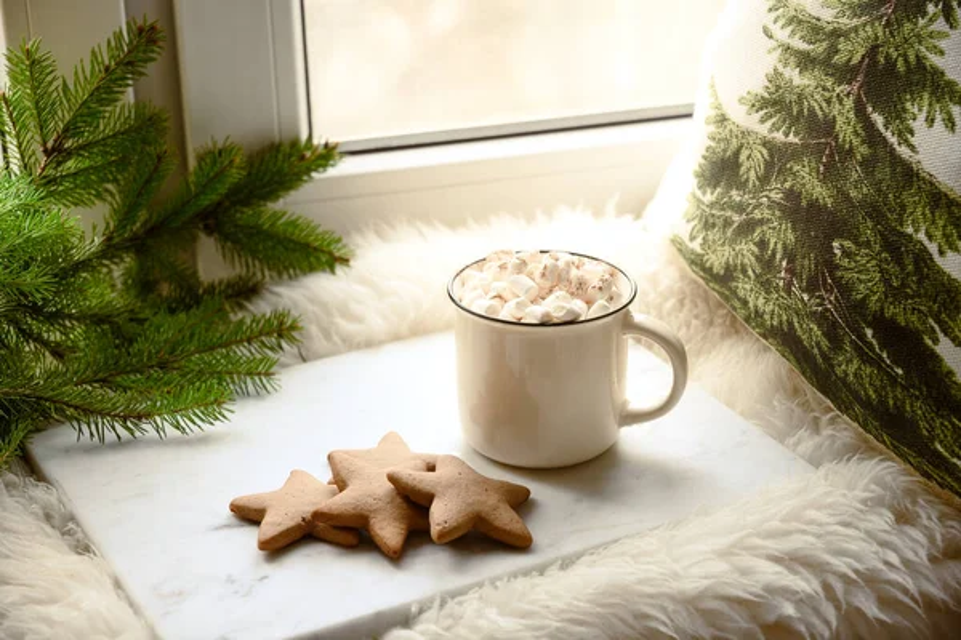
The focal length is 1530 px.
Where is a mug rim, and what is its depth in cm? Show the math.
Location: (554, 324)
Edge pixels: (447, 296), (636, 295)
Apparent size = sqrt((636 - 447)**2 + (296 - 295)**2) = 189 px
Real size ~ 9.3 cm
Distance from the camera = focal length * real size / apparent size = 1530 * 9.3 / 189 = 75.3 cm
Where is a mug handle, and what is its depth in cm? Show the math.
Location: (676, 367)
Edge pixels: (654, 418), (657, 320)
Apparent size = sqrt((657 - 654)**2 + (418 - 320)**2) = 98 px
Real size ~ 4.8 cm
Distance from the camera = focal length * real size / apparent size = 1530 * 4.8 / 98 = 74.9 cm
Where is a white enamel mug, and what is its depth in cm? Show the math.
Location: (553, 381)
Edge pixels: (460, 397), (684, 362)
Apparent size = sqrt((684 - 460)**2 + (397 - 362)**2) = 227 px
Real size ~ 11.1 cm
Distance from the camera = focal length * real size / apparent size = 1530 * 11.1 / 227 = 74.8 cm
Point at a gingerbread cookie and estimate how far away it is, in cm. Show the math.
Location: (465, 501)
Edge pixels: (388, 472), (532, 538)
Apparent size = sqrt((532 - 388)**2 + (538 - 472)**2) = 158 px
Real size ~ 7.3 cm
Distance from the camera = focal length * real size / apparent size = 1530 * 7.3 / 158 = 70.7 cm
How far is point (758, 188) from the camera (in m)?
0.805
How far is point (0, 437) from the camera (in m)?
0.739
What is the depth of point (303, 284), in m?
0.903
